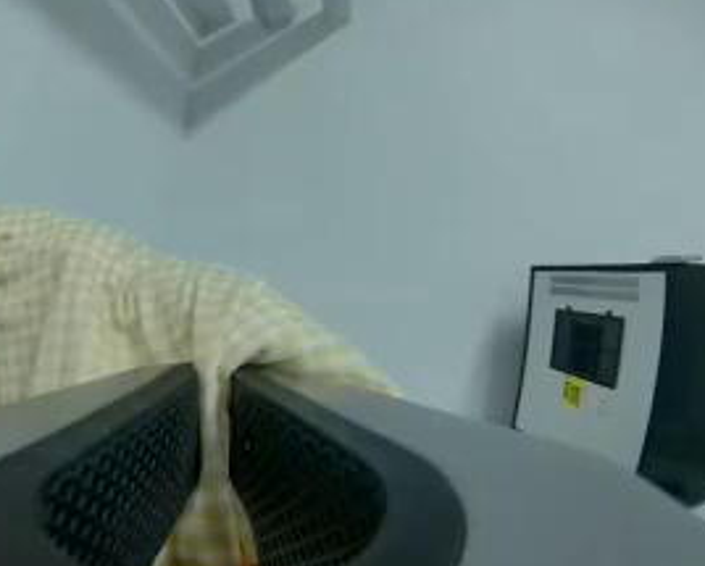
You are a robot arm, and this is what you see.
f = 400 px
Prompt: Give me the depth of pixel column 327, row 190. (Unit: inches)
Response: approximately 47.2 inches

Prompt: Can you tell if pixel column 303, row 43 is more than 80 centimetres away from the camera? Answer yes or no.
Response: yes

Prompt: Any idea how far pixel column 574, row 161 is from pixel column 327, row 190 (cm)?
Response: approximately 78.5 centimetres

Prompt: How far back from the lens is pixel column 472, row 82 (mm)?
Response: approximately 1201 millimetres

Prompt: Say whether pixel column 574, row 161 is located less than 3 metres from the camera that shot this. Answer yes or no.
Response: yes

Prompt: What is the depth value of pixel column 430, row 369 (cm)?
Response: approximately 122.8 centimetres

